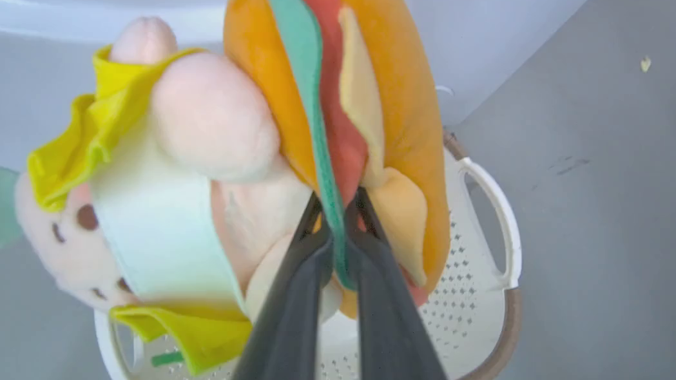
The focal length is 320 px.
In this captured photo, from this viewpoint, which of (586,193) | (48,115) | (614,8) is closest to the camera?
(48,115)

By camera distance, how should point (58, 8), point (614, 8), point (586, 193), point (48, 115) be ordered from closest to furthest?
point (58, 8) < point (48, 115) < point (586, 193) < point (614, 8)

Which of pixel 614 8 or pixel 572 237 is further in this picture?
pixel 614 8

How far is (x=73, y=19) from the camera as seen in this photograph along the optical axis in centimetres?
18.7

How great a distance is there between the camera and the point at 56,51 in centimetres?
20.4

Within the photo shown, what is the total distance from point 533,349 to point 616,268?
7.69 inches

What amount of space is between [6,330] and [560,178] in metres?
0.73

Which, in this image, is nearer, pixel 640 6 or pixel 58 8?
pixel 58 8

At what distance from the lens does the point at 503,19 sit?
26.4cm

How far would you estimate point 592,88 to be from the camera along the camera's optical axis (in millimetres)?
556

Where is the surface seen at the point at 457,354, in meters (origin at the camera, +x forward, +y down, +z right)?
(0.244, 0.129, 0.094)

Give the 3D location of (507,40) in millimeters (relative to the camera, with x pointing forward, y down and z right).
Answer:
(293, -140, 158)

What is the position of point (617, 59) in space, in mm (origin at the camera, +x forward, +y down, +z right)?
(590, -255, 543)

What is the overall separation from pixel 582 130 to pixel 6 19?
2.288 ft

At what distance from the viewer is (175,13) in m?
0.20

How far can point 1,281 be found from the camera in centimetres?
32.8

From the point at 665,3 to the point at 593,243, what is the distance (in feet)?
2.23

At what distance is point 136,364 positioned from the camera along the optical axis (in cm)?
20.7

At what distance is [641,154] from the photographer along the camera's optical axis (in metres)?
0.54

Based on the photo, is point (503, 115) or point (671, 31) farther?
point (671, 31)

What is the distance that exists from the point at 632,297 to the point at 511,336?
14.28 inches

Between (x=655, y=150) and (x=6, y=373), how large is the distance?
976 millimetres

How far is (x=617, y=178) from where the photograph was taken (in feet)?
1.66
